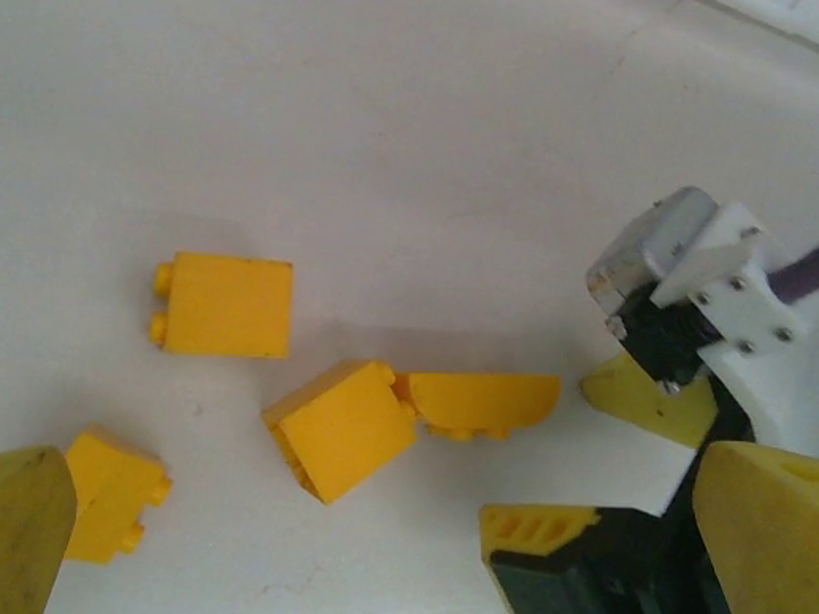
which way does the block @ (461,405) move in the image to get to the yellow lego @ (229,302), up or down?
up
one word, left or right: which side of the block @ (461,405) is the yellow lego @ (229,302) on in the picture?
left
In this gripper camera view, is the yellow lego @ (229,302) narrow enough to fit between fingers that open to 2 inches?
yep
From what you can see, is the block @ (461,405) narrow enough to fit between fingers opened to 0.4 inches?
nope
